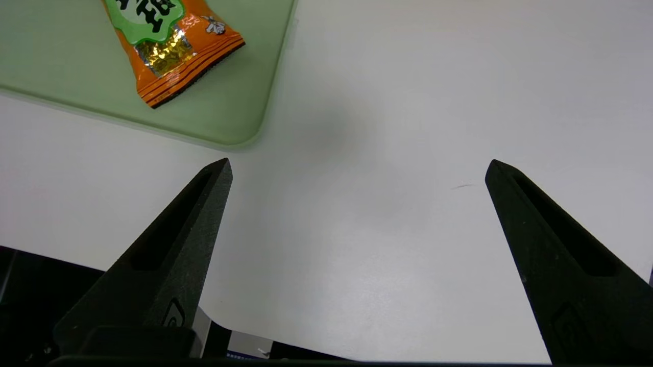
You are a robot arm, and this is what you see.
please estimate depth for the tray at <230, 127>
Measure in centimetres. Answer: 32 centimetres
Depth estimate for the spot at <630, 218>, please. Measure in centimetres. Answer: 32 centimetres
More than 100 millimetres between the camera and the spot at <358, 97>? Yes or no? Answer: Yes
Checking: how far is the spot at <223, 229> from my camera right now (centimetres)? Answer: 32 centimetres
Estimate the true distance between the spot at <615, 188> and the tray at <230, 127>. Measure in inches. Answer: 15 inches
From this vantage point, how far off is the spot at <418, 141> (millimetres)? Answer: 323 millimetres
